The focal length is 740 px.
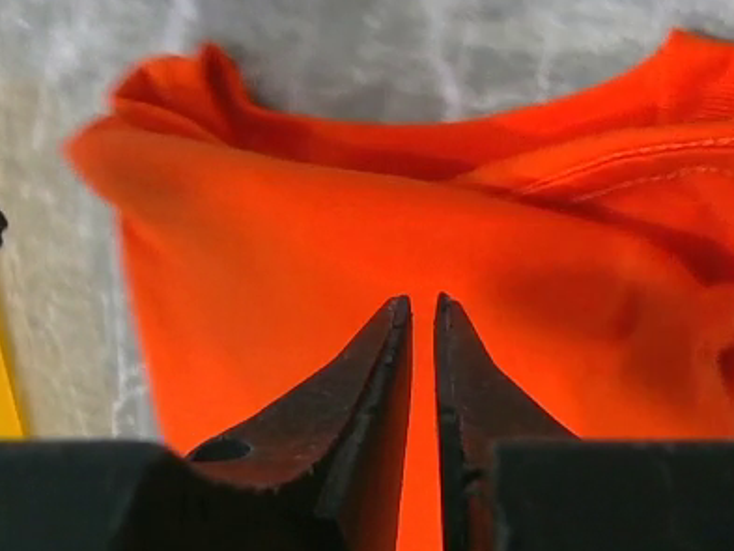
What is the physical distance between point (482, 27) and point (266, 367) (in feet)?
0.427

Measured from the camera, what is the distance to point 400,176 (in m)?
0.188

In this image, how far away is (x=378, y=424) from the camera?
86 mm

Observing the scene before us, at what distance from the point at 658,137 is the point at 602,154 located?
1.3cm

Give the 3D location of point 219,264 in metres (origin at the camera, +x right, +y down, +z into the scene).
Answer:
(-0.045, -0.004, 0.233)

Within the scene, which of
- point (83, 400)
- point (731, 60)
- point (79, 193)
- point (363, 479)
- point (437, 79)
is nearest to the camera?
point (363, 479)

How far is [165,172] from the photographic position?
226 mm

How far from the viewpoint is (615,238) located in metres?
0.151

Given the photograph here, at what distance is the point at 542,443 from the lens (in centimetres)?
3.4

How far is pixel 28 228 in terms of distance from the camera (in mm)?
452

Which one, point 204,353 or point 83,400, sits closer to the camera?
point 204,353

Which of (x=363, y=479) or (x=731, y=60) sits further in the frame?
(x=731, y=60)

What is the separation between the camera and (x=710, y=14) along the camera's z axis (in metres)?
0.140

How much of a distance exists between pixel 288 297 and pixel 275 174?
0.125 ft

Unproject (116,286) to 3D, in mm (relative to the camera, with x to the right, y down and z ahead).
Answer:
(-126, 5, 388)

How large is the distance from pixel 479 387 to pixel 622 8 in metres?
0.102

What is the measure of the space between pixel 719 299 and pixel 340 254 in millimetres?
95

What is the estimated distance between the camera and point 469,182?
178 millimetres

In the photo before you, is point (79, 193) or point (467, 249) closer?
point (467, 249)

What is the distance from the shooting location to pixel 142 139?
0.761ft

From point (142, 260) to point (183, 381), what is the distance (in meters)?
0.051

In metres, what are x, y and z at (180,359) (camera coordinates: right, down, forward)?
(-0.067, 0.030, 0.279)

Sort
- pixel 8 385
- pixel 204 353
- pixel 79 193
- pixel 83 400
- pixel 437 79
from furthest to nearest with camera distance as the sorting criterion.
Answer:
pixel 8 385
pixel 83 400
pixel 79 193
pixel 204 353
pixel 437 79
